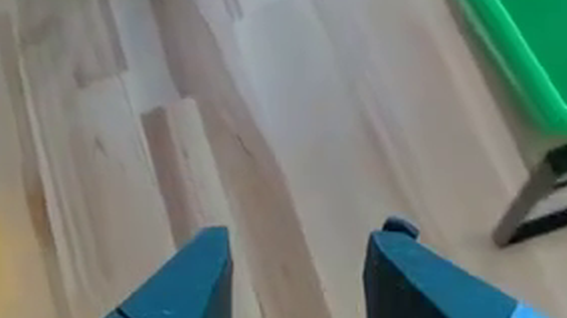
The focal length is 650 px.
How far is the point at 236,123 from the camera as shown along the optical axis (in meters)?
0.48

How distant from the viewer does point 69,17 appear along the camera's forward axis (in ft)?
1.73

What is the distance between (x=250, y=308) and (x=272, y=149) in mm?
112

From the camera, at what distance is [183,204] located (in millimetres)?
468

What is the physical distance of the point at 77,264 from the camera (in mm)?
466

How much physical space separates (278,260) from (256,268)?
0.02m

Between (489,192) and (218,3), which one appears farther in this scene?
(218,3)

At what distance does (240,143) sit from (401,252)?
0.38 meters

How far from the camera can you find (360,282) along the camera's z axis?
1.431ft

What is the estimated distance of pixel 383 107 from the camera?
46.8 centimetres

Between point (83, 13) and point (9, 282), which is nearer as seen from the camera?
point (9, 282)

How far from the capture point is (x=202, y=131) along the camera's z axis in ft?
1.58

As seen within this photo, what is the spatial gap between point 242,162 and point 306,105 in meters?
0.06

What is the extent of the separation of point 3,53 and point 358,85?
0.969ft

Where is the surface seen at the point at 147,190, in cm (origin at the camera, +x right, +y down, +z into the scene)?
(-10.0, 2.3, 47.5)

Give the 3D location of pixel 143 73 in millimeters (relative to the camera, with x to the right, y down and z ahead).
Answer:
(-110, -67, 503)

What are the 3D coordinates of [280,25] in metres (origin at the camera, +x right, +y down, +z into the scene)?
(-0.003, -0.102, 0.498)

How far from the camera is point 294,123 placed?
473mm

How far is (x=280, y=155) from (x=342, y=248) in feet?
0.26

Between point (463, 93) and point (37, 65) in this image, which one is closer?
point (463, 93)

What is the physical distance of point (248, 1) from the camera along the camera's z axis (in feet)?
1.66
